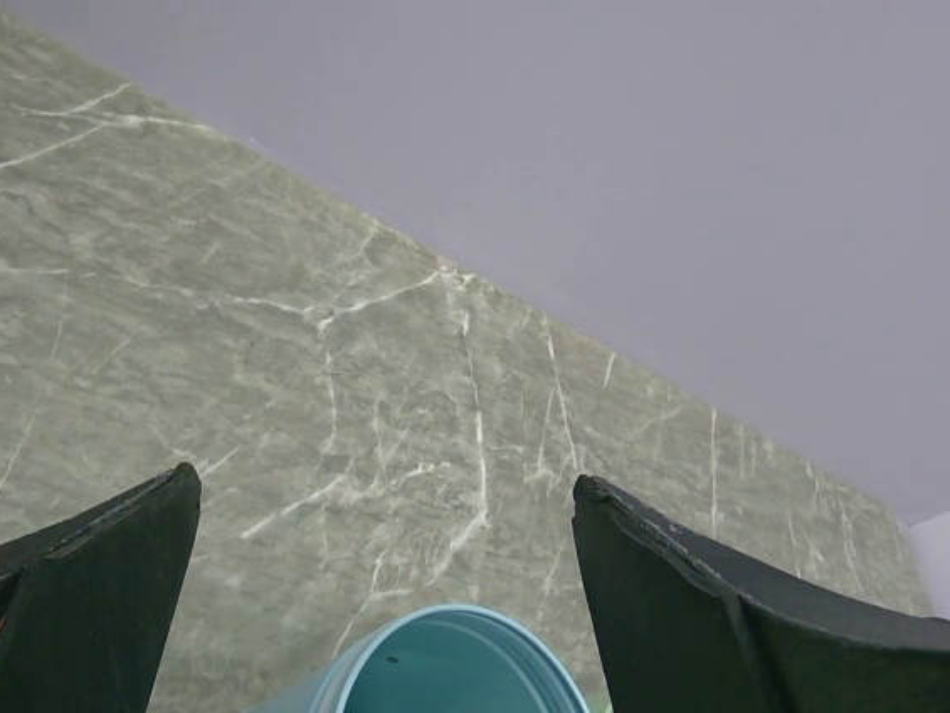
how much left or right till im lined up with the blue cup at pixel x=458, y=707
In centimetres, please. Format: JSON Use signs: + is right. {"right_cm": 2.6}
